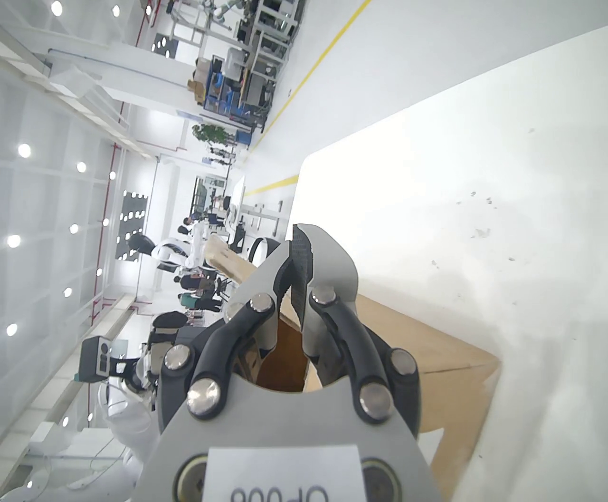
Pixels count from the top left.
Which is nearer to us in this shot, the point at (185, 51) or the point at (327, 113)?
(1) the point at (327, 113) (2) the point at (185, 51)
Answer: 1
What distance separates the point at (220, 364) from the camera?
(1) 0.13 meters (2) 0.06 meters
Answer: 2
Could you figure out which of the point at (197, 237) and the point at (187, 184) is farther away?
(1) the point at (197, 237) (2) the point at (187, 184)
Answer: 2
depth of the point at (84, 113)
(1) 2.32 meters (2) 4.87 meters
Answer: 2
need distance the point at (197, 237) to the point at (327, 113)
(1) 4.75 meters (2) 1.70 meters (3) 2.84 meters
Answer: 2
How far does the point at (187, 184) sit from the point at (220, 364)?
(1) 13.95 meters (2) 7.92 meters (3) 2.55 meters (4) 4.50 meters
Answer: 2
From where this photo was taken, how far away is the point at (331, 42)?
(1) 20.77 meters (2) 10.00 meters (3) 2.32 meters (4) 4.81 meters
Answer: 3
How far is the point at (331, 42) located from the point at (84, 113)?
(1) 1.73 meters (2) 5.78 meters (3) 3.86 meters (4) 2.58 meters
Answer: 2
